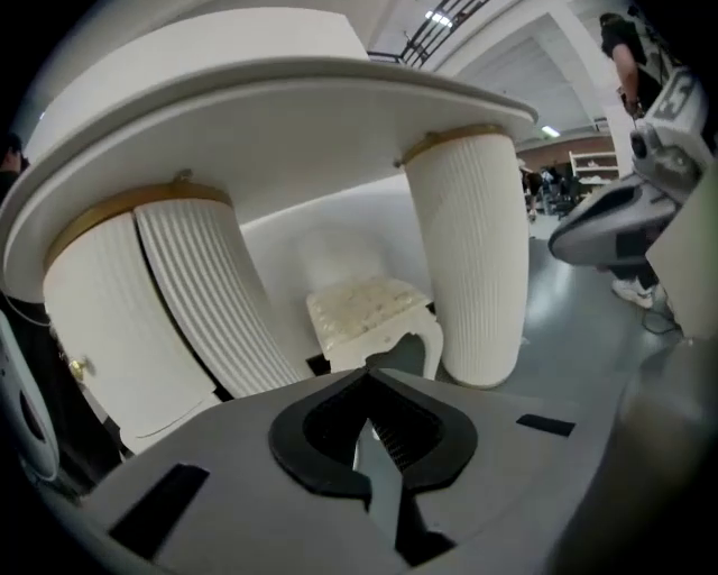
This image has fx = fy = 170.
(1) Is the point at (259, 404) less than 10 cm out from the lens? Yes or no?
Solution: yes
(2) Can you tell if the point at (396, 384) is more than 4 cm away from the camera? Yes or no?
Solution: yes
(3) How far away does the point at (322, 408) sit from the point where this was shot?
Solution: 6.7 cm
